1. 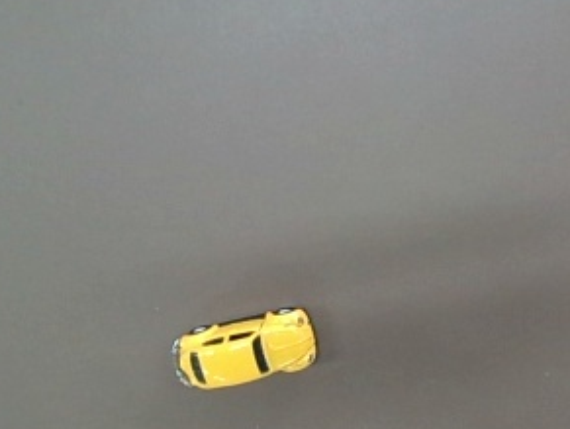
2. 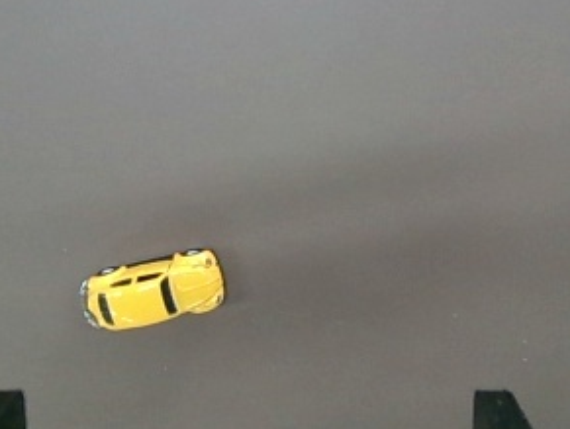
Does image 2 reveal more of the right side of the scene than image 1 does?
yes
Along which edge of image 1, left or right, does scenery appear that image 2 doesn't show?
left
